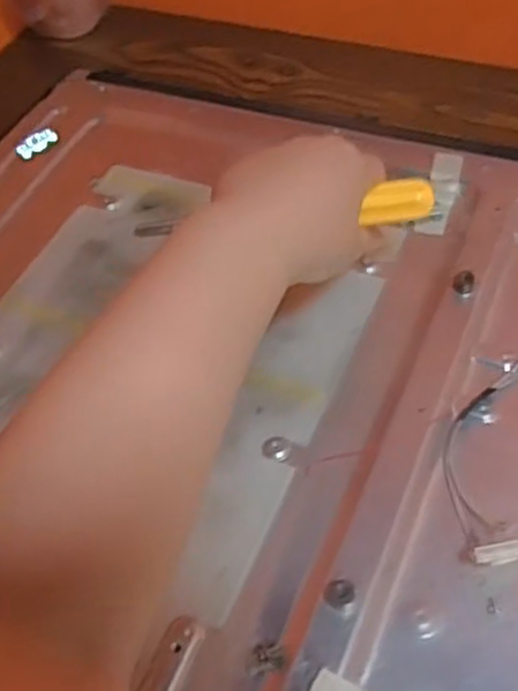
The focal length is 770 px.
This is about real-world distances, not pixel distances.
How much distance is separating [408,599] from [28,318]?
0.868ft

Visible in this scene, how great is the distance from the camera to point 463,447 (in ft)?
1.250

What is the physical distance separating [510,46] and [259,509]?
41.8cm

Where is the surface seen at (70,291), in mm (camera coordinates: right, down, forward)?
(-110, -31, 462)

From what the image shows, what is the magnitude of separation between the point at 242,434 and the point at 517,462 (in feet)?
0.454

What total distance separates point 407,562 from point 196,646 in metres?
0.100

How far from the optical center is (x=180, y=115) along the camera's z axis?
555 mm

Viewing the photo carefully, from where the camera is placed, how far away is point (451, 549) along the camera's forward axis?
0.346 metres

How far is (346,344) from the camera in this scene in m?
0.431

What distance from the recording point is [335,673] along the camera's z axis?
31.3 centimetres

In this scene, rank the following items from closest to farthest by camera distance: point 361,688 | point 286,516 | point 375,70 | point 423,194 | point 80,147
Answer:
point 361,688, point 286,516, point 423,194, point 80,147, point 375,70

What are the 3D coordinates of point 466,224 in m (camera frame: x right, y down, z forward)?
(0.128, -0.074, 0.474)

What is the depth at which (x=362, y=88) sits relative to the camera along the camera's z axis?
1.981 ft

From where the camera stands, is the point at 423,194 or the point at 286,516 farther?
the point at 423,194

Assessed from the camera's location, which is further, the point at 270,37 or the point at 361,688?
the point at 270,37

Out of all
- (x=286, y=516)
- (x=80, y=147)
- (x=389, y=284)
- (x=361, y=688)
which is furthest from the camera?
(x=80, y=147)

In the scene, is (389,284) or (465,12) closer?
(389,284)

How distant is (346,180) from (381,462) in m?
0.138

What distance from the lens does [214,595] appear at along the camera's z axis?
349mm

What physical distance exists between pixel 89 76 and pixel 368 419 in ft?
1.186

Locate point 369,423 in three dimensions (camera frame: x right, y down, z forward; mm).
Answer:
(57, 40, 393)

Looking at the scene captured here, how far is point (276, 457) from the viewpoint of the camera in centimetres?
38.7

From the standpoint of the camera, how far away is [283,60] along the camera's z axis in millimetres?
624
